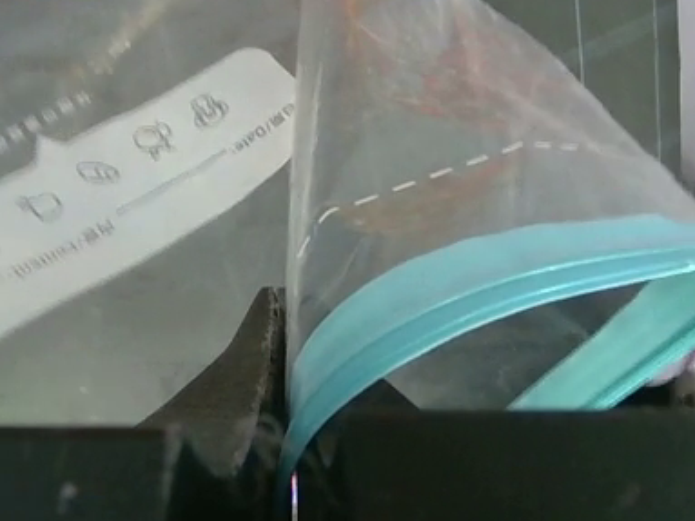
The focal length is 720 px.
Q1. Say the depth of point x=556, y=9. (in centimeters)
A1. 48.9 centimeters

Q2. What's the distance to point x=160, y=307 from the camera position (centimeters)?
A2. 19.7 centimeters

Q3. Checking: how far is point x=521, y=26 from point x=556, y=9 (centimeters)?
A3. 4.0 centimeters

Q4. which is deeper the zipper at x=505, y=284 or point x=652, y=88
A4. point x=652, y=88

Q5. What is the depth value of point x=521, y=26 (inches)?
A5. 18.4 inches

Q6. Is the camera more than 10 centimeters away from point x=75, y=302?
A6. yes

